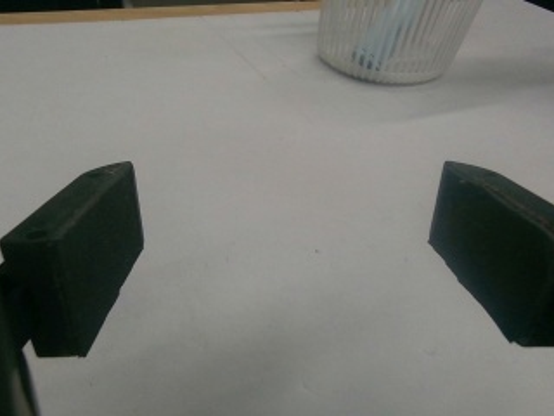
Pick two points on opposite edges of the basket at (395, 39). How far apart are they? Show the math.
True size: about 12.0 cm
Edge pixels: (317, 42), (461, 42)
Apparent size = 461 - 317 = 144 px
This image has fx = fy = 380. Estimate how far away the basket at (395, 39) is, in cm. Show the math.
Distance = focal length * true size / apparent size = 380 * 12.0 / 144 = 31.7 cm
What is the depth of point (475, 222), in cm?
8.8
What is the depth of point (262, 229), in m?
0.183
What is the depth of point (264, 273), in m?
0.165
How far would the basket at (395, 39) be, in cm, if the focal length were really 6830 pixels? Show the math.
Distance = focal length * true size / apparent size = 6830 * 12.0 / 144 = 569.2 cm
